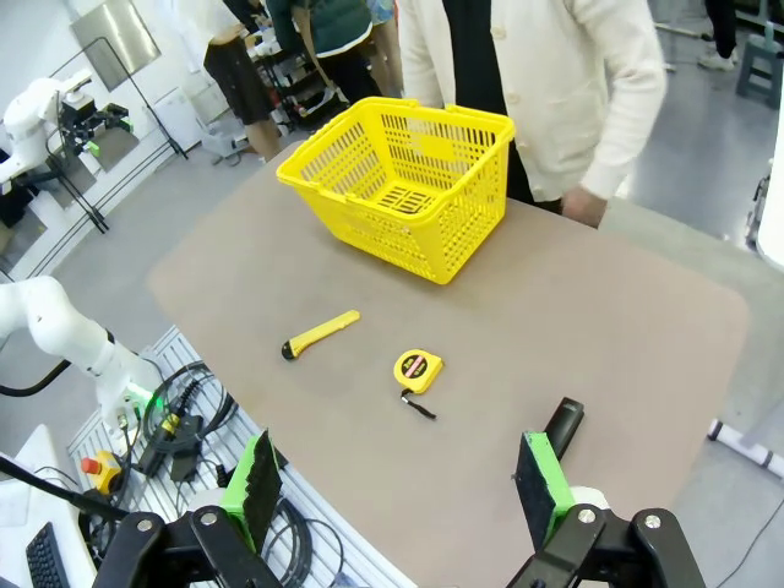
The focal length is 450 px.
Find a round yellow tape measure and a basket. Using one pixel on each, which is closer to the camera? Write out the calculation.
Round yellow tape measure: pixel (418, 366), depth: about 62.4 cm
Basket: pixel (404, 178), depth: about 90.1 cm
Depths: 62.4 < 90.1
Closer to the camera: round yellow tape measure
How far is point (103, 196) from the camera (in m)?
3.707
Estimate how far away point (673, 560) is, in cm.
7.5
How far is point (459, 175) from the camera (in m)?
0.785
